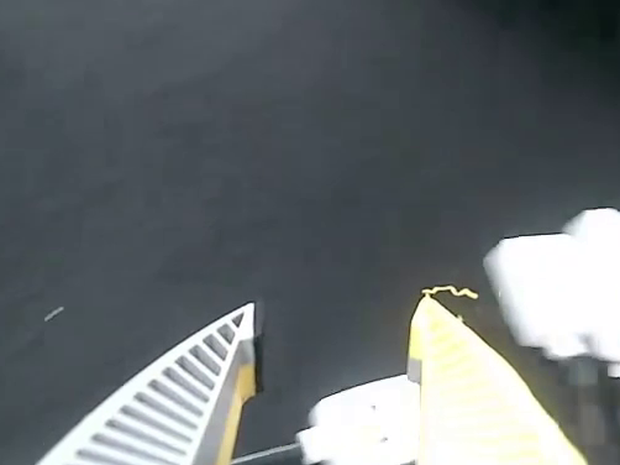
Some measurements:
- the point at (74, 402) distance to camera: 0.200 metres
- nearest to cam (the loose socket at pixel (362, 429)|the point at (120, 19)): the loose socket at pixel (362, 429)
- the point at (500, 414) observed depth: 0.092 metres
- distant one of the point at (368, 197), the point at (366, 16): the point at (366, 16)
- farther item, the point at (53, 191) vs the point at (231, 409): the point at (53, 191)
- direct distance the point at (53, 191)–the loose socket at pixel (362, 429): 0.160 metres
- Euclidean distance the point at (500, 414) to the point at (74, 402): 0.160 metres
